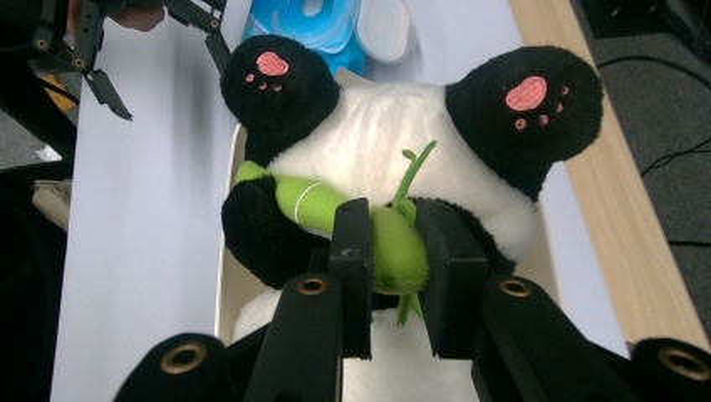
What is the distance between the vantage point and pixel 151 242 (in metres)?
0.352

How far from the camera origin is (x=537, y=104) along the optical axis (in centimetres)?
11.6

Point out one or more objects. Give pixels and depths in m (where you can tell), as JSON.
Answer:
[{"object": "plush panda", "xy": [394, 151]}, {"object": "green bamboo stalk", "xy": [393, 250], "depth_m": 0.089}]

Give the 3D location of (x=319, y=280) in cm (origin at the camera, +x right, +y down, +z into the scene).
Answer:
(-0.7, 1.6, 7.2)

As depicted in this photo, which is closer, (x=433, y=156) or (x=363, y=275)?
(x=363, y=275)

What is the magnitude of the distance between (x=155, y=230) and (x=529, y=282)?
0.366 metres

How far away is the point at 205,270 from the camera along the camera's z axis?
0.344 meters

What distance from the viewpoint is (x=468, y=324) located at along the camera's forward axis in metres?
0.076

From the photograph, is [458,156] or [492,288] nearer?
[492,288]

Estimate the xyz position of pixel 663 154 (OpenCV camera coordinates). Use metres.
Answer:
(0.964, -0.143, 1.132)

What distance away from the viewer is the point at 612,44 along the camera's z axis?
4.120 ft

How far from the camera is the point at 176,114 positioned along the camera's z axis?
39.5 cm

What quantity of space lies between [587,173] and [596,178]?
0.010 meters

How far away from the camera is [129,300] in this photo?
1.097 feet

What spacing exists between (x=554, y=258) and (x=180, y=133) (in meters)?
0.367

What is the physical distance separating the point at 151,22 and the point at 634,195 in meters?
0.512

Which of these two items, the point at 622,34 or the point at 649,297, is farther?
the point at 622,34

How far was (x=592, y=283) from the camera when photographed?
1.129 ft
